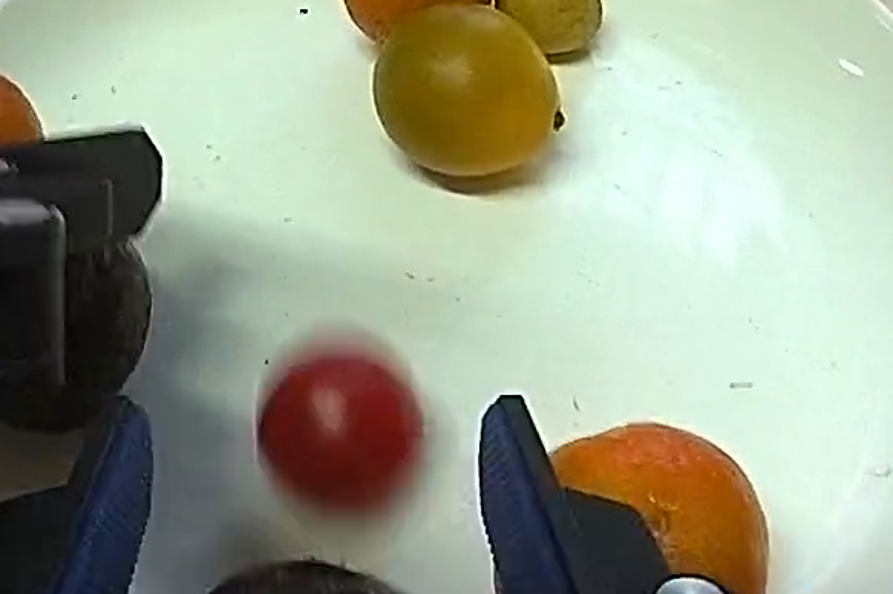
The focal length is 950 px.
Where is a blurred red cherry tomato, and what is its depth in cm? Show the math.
Location: (340, 427)
Edges: (256, 428), (423, 428)
Size in the image = 423 - 256 = 167 px
True size: about 2.9 cm
Distance from the camera = focal length * true size / size in the image = 950 * 2.9 / 167 = 16.5 cm
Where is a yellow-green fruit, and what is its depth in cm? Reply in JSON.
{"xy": [463, 91], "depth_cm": 19.6}
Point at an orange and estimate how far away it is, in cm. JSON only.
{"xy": [674, 504], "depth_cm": 12.3}
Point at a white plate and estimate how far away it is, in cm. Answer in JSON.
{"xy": [774, 244], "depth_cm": 18.9}
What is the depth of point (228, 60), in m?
0.25
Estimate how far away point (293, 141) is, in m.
0.23
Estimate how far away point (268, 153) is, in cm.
22.9
